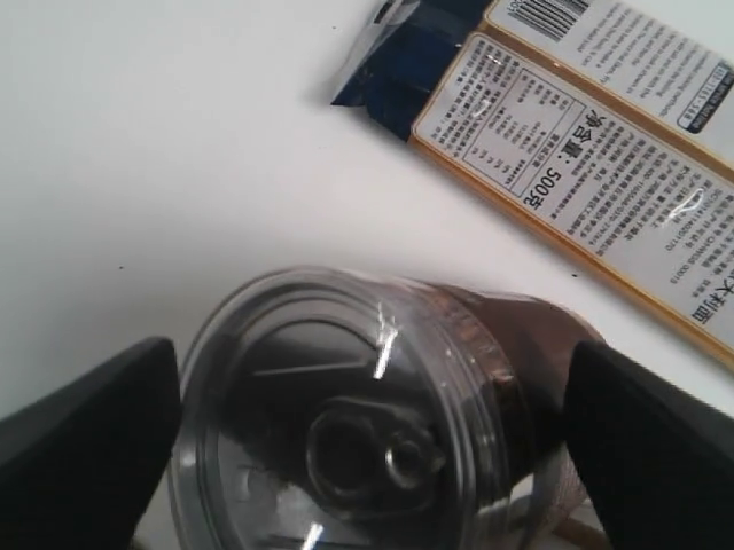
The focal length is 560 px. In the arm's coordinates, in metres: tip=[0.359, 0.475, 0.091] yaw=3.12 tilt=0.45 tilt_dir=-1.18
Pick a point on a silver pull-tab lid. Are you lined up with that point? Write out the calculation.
Silver pull-tab lid: pixel (345, 448)
Where the gripper would land: (373, 410)
Error right in the image: about -0.002 m
Error up in the image: about -0.004 m
Image right, in the arm's axes = (cos(yaw), sin(yaw)) = (cos(3.12), sin(3.12)) = (-1.000, 0.022)
Image up, in the arm's axes = (-sin(yaw), cos(yaw)) = (-0.022, -1.000)
Move = error right * image right + error up * image up = -0.002 * (-1.000, 0.022) + (-0.004) * (-0.022, -1.000) = (0.002, 0.004) m
Target = tip + move = (0.359, 0.475) + (0.002, 0.004) = (0.361, 0.479) m
Distance to move = sqrt(0.002^2 + 0.004^2) = 0.004 m
Lined up (within 0.02 m)? 0.004 < 0.02, so yes
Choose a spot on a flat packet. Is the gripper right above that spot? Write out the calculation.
Flat packet: pixel (574, 150)
Where the gripper would land: (373, 410)
Error right in the image: about 0.057 m
Error up in the image: about 0.076 m
Image right, in the arm's axes = (cos(yaw), sin(yaw)) = (cos(3.12), sin(3.12)) = (-1.000, 0.022)
Image up, in the arm's axes = (-sin(yaw), cos(yaw)) = (-0.022, -1.000)
Move = error right * image right + error up * image up = 0.057 * (-1.000, 0.022) + 0.076 * (-0.022, -1.000) = (-0.059, -0.075) m
Target = tip + move = (0.359, 0.475) + (-0.059, -0.075) = (0.300, 0.400) m
Distance to move = sqrt((-0.059)^2 + (-0.075)^2) = 0.095 m
Lined up (within 0.02 m)? 0.095 >= 0.02, so no
